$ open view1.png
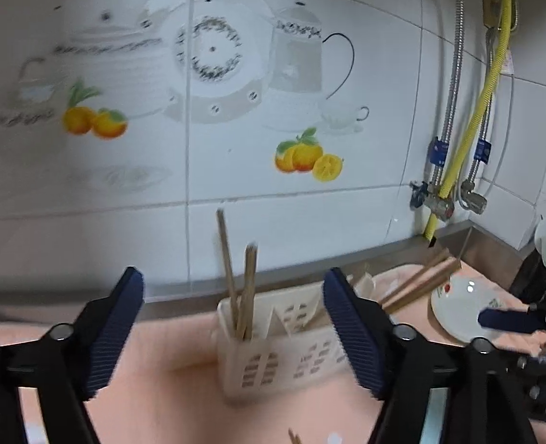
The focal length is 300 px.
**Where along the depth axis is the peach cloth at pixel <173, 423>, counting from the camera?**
I'd say 283 mm.

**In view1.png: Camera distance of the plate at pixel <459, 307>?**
Maybe 500 mm.

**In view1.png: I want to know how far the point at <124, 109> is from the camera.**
238 mm or so.

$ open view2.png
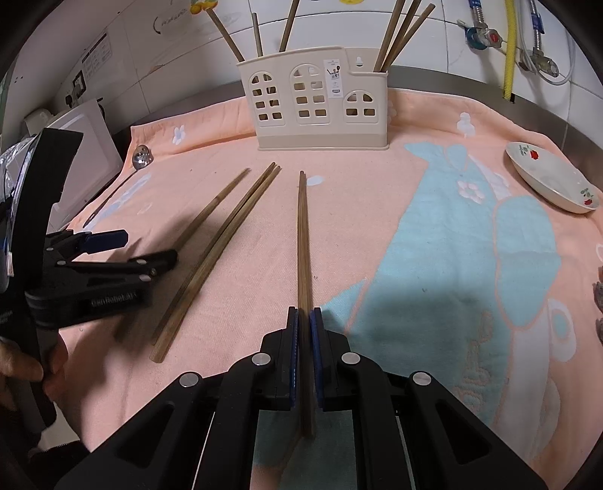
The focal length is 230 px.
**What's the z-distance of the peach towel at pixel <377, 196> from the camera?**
I'd estimate 201 mm.

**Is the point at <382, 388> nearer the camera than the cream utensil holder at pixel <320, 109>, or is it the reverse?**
The point at <382, 388> is nearer.

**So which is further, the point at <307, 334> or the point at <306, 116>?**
The farther one is the point at <306, 116>.

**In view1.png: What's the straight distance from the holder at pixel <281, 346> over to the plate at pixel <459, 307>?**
Around 440 mm.

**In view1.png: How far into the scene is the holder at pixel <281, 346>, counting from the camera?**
About 275 mm from the camera.

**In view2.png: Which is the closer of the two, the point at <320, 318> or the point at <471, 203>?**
The point at <320, 318> is nearer the lens.

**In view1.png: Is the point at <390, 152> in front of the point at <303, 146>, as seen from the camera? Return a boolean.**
false

